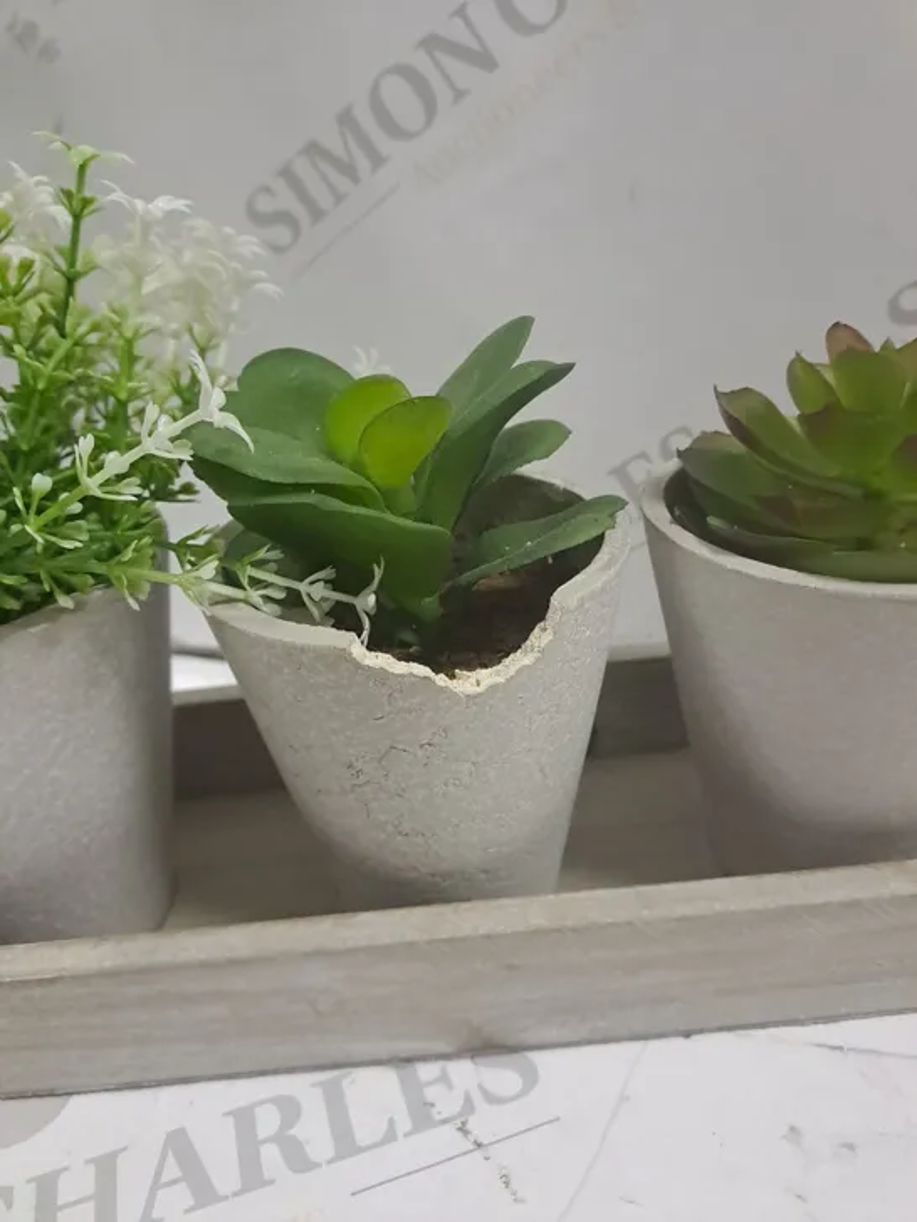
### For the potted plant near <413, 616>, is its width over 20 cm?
No

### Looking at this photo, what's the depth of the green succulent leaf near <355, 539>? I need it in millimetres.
Looks like 385 mm.

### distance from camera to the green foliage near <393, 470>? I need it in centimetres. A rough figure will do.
Its depth is about 39 cm.

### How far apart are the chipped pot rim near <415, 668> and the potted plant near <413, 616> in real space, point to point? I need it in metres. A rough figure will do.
That's roughly 0.04 m.

